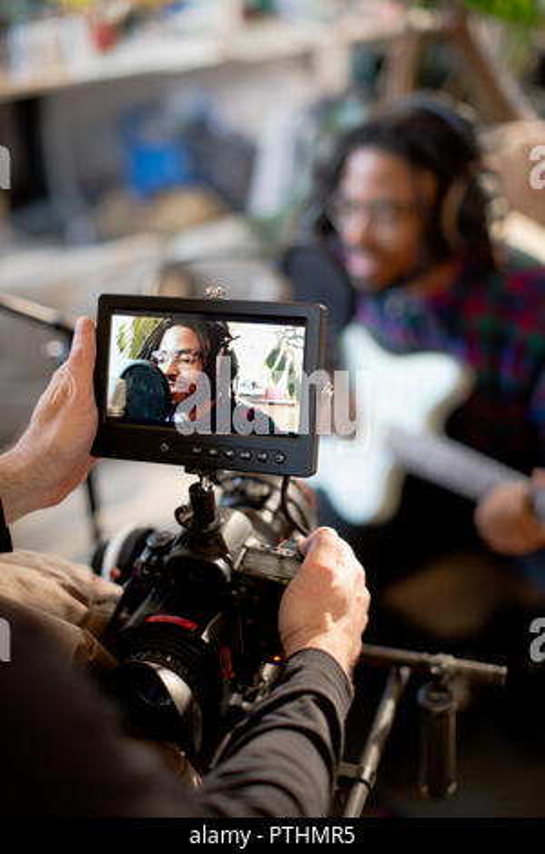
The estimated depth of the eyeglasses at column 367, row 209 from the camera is 168.5 cm.
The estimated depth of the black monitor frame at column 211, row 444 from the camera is 95.1 cm.
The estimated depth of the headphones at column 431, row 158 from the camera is 164.8 cm.
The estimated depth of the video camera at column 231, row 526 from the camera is 99.1 cm.
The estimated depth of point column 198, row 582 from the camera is 97.1 cm.
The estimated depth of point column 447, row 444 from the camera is 171.5 cm.
